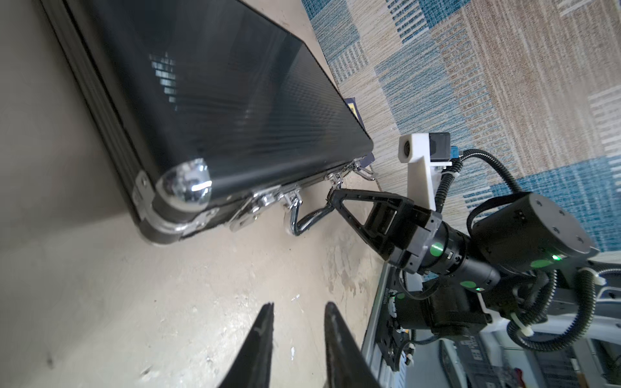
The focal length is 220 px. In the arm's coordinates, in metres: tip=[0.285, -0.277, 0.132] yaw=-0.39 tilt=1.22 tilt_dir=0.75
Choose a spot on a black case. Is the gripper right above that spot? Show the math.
Black case: pixel (225, 120)
Where the gripper would land: (183, 320)
Gap right in the picture ≈ -0.046 m, after correcting for the viewing angle (in raw pixels, the point is right of the landing spot)
Gap up in the picture ≈ 0.085 m
Picture right, in the arm's axes = (cos(yaw), sin(yaw)) = (cos(-0.39), sin(-0.39)) = (0.925, -0.380)
Picture up, in the arm's axes = (-sin(yaw), cos(yaw)) = (0.380, 0.925)
Move = gap right × picture right + gap up × picture up = -0.046 × (0.925, -0.380) + 0.085 × (0.380, 0.925) = (-0.010, 0.096) m
New position = tip + move = (0.285, -0.277) + (-0.010, 0.096) = (0.275, -0.181) m
Length of the move = √((-0.010)² + 0.096²) = 0.097 m
Lined up (within 0.02 m)? 0.097 ≥ 0.02, so no
